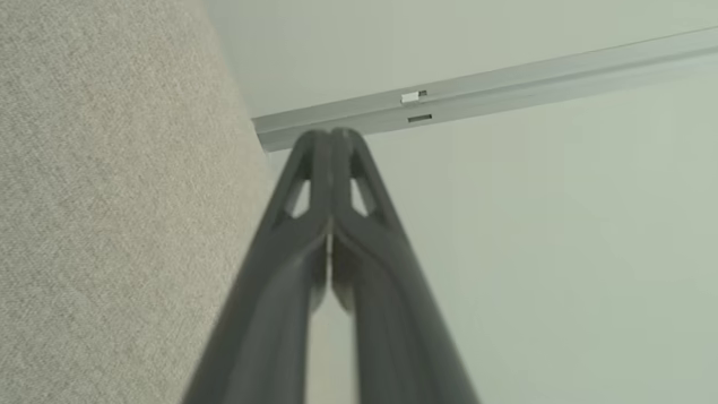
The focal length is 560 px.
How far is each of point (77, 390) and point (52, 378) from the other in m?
0.01

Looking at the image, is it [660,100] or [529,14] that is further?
[660,100]

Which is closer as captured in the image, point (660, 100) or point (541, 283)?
point (660, 100)

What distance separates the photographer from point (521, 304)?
2.859ft

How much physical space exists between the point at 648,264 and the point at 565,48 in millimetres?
358

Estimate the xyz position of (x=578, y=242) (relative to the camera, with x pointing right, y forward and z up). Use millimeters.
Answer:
(302, 803, -53)

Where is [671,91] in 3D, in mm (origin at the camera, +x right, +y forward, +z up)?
(365, 659, 131)

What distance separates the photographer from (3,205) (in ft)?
0.57

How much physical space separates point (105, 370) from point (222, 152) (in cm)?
16.4

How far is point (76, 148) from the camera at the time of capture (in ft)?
0.69

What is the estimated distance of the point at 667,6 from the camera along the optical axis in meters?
0.59

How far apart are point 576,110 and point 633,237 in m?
0.21

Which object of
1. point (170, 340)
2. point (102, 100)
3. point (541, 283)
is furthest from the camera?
point (541, 283)

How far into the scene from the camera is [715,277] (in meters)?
0.81

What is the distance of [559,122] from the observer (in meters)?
0.70

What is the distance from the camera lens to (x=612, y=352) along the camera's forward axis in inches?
34.96

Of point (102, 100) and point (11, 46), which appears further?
point (102, 100)

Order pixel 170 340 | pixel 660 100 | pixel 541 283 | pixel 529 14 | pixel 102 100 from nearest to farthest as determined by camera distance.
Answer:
pixel 102 100, pixel 170 340, pixel 529 14, pixel 660 100, pixel 541 283

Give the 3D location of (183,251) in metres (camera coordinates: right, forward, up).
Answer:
(-0.090, 0.284, -0.025)

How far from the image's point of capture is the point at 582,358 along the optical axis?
0.90 m

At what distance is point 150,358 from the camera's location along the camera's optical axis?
0.25 metres

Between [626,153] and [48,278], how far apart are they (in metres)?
0.69

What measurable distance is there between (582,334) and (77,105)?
2.735 ft
